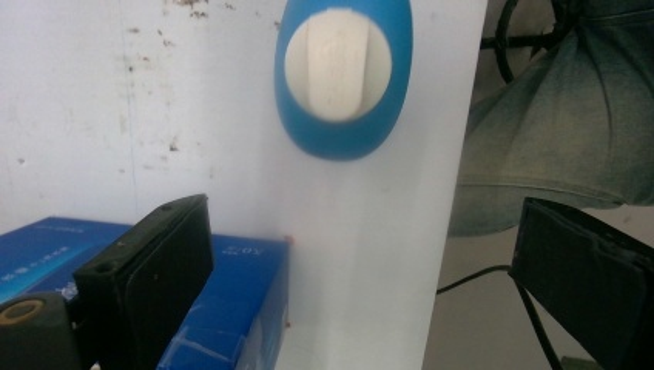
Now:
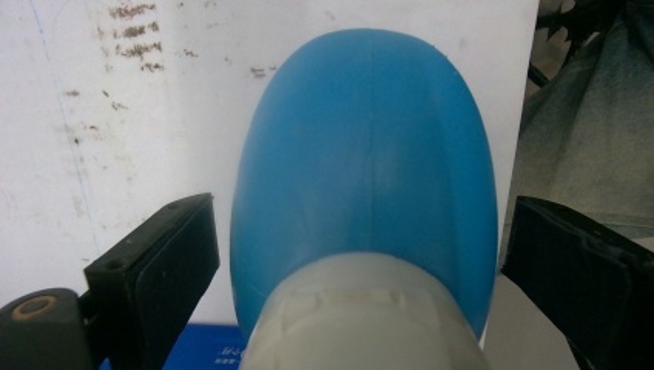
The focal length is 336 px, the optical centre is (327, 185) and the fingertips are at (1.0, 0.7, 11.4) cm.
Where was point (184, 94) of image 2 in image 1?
[221, 38]
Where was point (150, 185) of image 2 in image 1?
[184, 110]
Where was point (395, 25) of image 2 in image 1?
out of view
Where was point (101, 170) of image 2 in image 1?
[146, 94]
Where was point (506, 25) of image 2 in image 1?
[466, 5]
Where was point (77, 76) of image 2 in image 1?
[140, 17]
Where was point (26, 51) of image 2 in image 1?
out of view
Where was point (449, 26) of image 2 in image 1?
[424, 3]
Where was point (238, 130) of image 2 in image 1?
[260, 69]
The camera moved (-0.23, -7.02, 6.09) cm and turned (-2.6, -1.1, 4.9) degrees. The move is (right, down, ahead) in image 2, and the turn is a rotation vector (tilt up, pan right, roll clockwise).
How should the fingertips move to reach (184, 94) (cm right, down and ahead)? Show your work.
In image 1: (221, 38)
Lens distortion: small
Corrected for the turn = (221, 38) rotated by (2.6, 1.1, -4.9) degrees = (213, 30)
Disparity in y = 30 - 94 = -64 px
Pixels from centre = 30 - 185 = -155 px
Depth = (focal length * move down - pixels from centre * move ahead) / disparity = (336 * (-7.02) - (-155) * 6.09) / (-64) = (-2358.72 - (-943.95)) / (-64) = -1414.77 / (-64) = 22.1 cm
Right of the camera = (x - centre x) * depth / focal length = (184 - 327) * 22.1 / 336 = -9.4 cm
Down from the camera = (y - centre y) * depth / focal length = (94 - 185) * 22.1 / 336 = -6.0 cm
From the fingertips = (right, down, depth) - fingertips = (-9.4, -6.0, 22.1) - (1.0, 0.7, 11.4) = (-10.4, -6.7, 10.7) cm
If I closed now, would that point be between the fingertips? no
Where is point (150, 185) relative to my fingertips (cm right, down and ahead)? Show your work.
In image 1: (184, 110)
Lens distortion: small
Corrected for the turn = (184, 110) rotated by (2.6, 1.1, -4.9) degrees = (184, 107)
Disparity in y = 107 - 185 = -78 px
Pixels from centre = 107 - 185 = -78 px
Depth = (focal length * move down - pixels from centre * move ahead) / disparity = (336 * (-7.02) - (-78) * 6.09) / (-78) = (-2358.72 - (-475.02)) / (-78) = -1883.7 / (-78) = 24.2 cm
Right of the camera = (x - centre x) * depth / focal length = (150 - 327) * 24.2 / 336 = -12.7 cm
Down from the camera = (y - centre y) * depth / focal length = (185 - 185) * 24.2 / 336 = 0.0 cm
From the fingertips = (right, down, depth) - fingertips = (-12.7, 0.0, 24.2) - (1.0, 0.7, 11.4) = (-13.7, -0.7, 12.8) cm
If I closed now, would that point be between the fingertips? no
